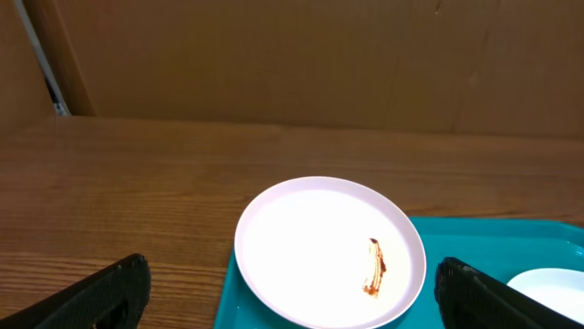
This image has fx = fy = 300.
Input: How far in front of the tool tip does the tray at (511, 242) sit along the tool axis, ignoring sideways offset (inches)? Round it. Format: JSON
Output: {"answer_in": 8}
Input: Left or right: where is the smeared white plate at (329, 251) relative to the jaws? Format: JSON
Output: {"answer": "right"}
Input: how far sideways is the tray at (511, 242) from the tool tip
I need it in inches. Round it. Format: JSON Positive means right.
Output: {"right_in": 10}
Input: What's the approach distance from the fingertips to the smeared white plate at (329, 251) (inches)? Round it. Format: JSON
Output: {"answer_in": 7}
